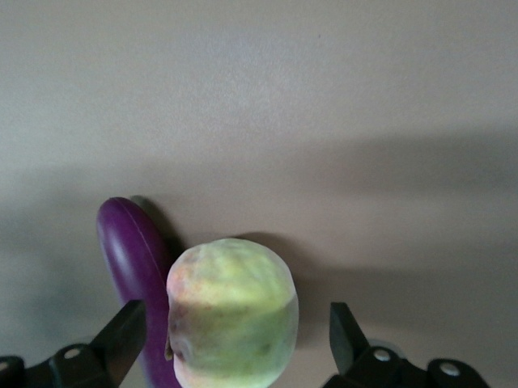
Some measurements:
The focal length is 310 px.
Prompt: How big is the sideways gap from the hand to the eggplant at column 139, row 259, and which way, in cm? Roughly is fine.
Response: 6 cm left.

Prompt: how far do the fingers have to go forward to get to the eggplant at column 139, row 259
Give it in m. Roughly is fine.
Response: Roughly 0.02 m.

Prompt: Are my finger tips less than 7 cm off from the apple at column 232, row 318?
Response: Yep.

